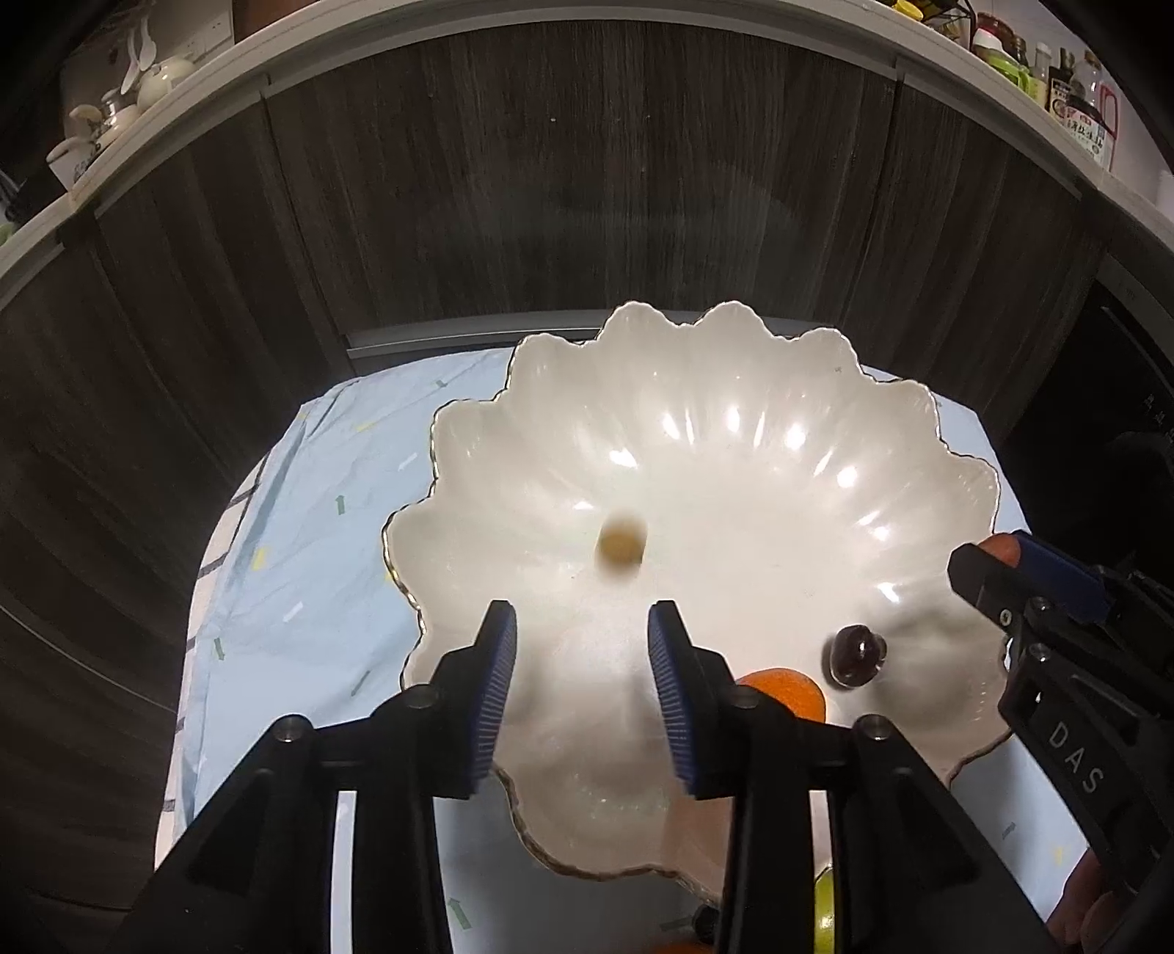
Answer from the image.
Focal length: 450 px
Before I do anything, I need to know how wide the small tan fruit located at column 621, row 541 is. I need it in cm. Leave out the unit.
2.4
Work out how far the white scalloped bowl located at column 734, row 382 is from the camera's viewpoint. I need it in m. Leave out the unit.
0.247
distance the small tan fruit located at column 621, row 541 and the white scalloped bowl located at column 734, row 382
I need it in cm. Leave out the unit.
11.5
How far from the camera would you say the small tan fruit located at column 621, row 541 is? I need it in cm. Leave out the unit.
22.5
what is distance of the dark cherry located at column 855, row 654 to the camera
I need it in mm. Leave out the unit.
160
